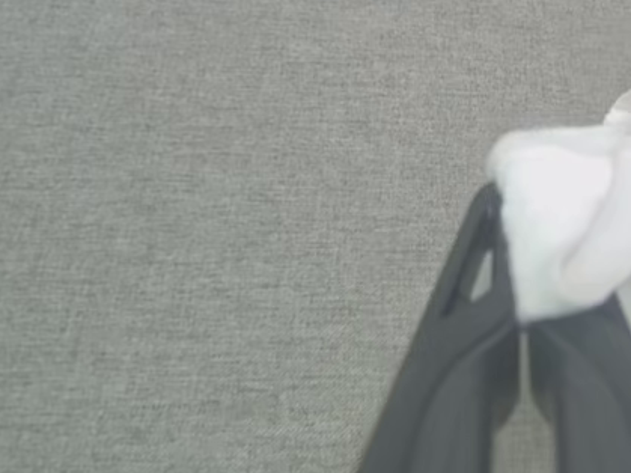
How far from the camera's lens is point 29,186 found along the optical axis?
260 mm

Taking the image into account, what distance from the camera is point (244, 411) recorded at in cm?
21.7

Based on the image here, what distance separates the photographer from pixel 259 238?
0.240 m

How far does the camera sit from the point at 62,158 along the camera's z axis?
0.865ft

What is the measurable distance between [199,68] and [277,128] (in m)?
0.039

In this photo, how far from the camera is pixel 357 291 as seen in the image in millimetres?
227

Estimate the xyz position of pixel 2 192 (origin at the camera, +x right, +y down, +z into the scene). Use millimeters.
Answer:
(-92, -15, 260)

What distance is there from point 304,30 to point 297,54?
1.3 centimetres

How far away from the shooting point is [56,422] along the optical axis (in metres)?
0.224

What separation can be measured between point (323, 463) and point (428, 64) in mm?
139

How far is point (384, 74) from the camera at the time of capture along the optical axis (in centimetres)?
26.6

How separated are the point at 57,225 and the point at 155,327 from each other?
0.047 metres

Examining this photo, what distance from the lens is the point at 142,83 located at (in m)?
0.275

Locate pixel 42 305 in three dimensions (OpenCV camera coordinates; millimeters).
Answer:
(-73, 18, 240)

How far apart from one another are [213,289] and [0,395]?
57 mm

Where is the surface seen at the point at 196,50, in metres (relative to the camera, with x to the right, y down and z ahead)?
(-0.041, -0.067, 0.281)

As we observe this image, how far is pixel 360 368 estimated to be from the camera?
0.217 metres
